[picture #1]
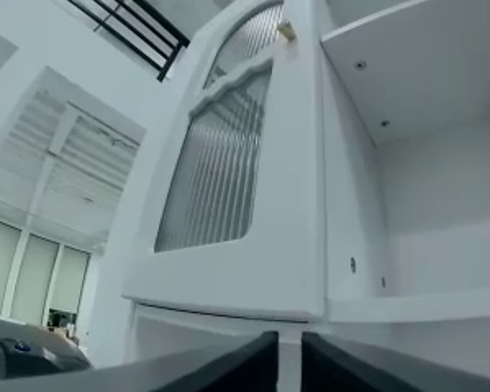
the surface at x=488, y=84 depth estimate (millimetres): 254
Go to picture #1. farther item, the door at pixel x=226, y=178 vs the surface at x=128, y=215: surface at x=128, y=215
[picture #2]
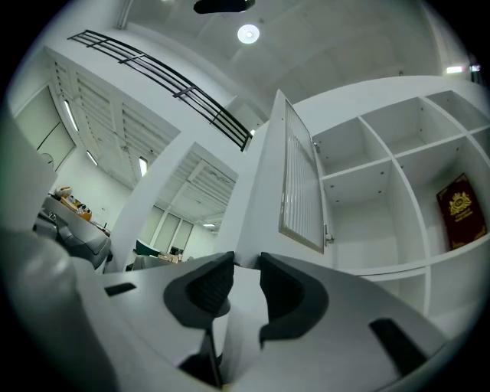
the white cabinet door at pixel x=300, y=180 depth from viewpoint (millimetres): 218
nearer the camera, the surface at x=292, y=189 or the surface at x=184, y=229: surface at x=292, y=189
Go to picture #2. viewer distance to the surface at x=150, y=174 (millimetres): 943
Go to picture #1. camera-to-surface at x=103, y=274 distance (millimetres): 1233
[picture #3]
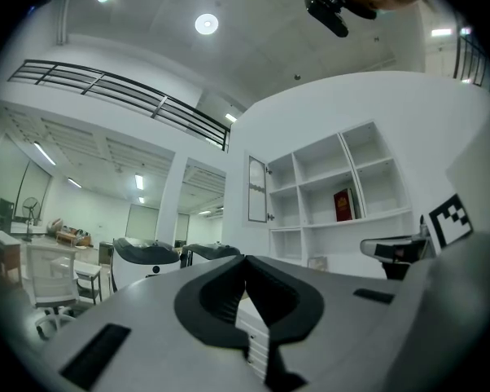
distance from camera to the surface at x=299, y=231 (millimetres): 1060
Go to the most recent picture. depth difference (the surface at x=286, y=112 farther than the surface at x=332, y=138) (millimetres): 736
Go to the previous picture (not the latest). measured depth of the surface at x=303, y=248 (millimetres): 160
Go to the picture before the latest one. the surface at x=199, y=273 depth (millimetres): 61
